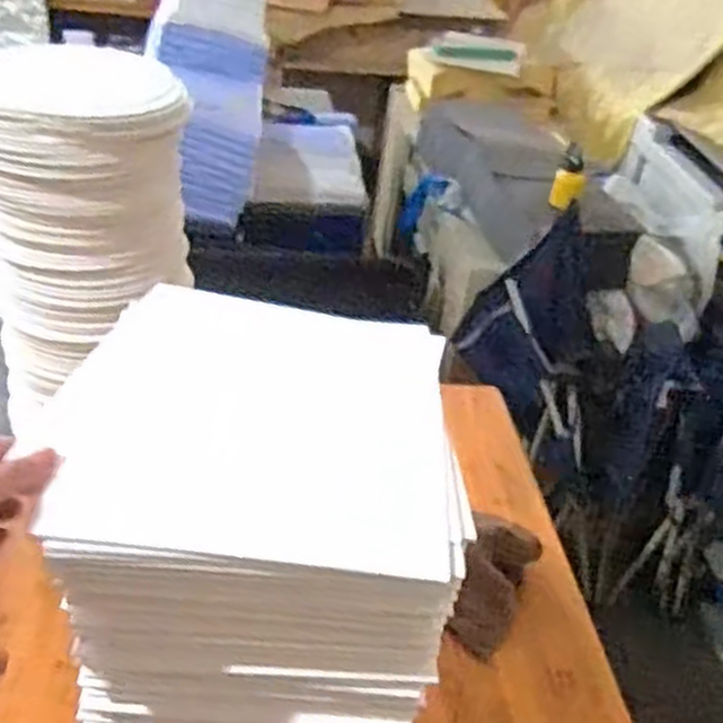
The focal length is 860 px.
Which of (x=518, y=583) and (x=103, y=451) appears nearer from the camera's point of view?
(x=103, y=451)

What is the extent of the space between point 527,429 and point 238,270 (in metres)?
0.78

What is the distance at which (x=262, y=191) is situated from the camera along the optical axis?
199.8 cm

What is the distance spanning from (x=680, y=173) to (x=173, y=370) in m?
1.97

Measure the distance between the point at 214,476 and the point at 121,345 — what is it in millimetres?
148

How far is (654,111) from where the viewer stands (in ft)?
8.03

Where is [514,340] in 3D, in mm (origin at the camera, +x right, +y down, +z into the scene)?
(309, -39, 1759)

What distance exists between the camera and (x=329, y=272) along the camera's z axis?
2130 mm

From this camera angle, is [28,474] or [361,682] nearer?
[28,474]

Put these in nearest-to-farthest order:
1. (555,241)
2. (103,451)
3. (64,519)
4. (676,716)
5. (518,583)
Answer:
(64,519) < (103,451) < (518,583) < (555,241) < (676,716)

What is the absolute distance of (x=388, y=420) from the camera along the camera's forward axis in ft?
2.14

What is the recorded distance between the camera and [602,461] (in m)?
1.90

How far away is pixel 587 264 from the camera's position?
1811 mm

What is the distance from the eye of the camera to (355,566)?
0.55 m

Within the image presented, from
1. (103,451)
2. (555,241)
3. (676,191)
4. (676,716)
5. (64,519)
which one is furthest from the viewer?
(676,191)

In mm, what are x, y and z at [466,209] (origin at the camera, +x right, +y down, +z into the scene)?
(252, -364, 2130)

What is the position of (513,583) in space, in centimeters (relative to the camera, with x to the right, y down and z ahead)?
(20.0, 29.4, 111.9)

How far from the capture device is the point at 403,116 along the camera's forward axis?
2720 mm

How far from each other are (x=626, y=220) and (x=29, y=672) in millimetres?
1447

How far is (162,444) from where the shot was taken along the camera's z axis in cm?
60.4

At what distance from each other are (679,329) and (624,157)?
0.78 meters

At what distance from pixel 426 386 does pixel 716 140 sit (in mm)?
1851

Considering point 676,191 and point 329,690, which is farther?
point 676,191
